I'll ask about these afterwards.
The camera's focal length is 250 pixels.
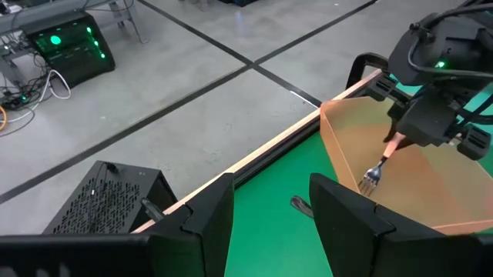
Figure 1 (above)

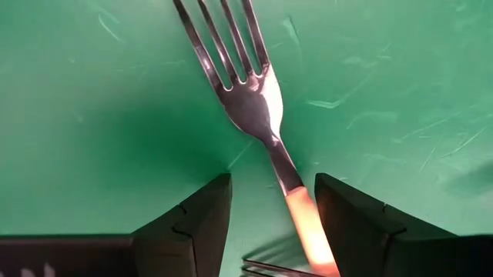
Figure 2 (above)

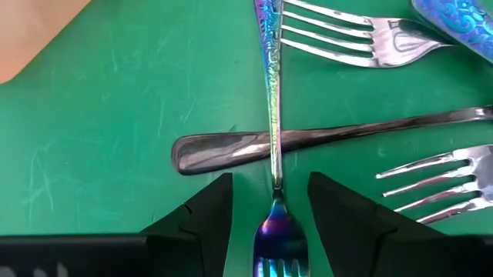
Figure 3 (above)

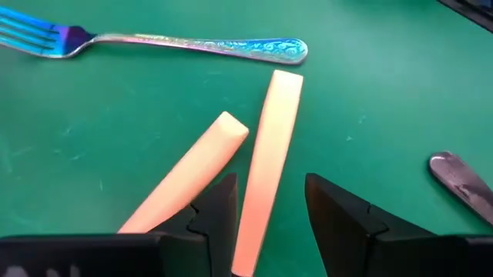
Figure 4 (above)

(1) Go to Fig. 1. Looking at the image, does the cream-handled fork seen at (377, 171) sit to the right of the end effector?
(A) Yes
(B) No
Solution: (A)
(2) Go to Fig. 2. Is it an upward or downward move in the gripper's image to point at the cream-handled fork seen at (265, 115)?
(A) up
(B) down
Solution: (A)
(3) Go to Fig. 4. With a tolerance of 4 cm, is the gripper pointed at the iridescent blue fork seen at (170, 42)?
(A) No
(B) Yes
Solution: (A)
